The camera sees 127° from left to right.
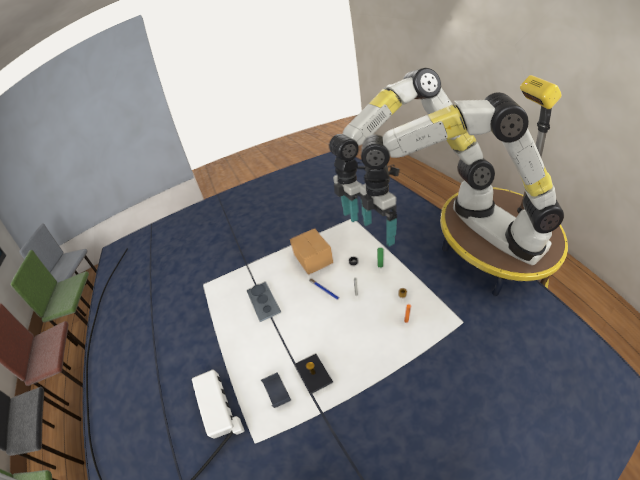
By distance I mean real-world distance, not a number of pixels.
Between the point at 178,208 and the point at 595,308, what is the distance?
13.408ft

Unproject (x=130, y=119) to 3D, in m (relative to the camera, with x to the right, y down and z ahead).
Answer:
(-1.855, -1.179, 2.225)

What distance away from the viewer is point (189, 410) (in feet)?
2.53

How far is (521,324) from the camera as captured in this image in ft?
2.69

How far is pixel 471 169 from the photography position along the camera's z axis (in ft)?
3.00

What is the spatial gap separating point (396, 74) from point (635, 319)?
351.3 centimetres

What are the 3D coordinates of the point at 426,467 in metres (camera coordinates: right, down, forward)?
(0.284, 0.606, 0.563)

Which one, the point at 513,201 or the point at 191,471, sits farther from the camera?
the point at 513,201

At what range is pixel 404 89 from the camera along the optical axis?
78.1cm

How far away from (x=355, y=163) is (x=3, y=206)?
3735 mm

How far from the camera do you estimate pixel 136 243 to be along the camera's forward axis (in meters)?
1.56

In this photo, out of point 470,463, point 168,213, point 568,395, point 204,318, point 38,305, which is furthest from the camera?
point 168,213

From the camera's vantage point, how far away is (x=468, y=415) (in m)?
0.65

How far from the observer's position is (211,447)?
2.206 ft

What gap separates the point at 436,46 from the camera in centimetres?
224.9

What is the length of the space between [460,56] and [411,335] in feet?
8.37

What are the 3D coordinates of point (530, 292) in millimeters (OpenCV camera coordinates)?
(825, 206, 907)

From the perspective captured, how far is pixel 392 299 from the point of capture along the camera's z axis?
1.01 m

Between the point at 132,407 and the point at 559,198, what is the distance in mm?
3030

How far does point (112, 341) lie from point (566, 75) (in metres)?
3.18

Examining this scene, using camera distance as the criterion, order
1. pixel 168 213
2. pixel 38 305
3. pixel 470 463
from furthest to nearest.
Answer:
pixel 168 213 > pixel 38 305 > pixel 470 463

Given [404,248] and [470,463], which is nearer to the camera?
[470,463]

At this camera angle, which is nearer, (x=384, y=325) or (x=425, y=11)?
(x=384, y=325)
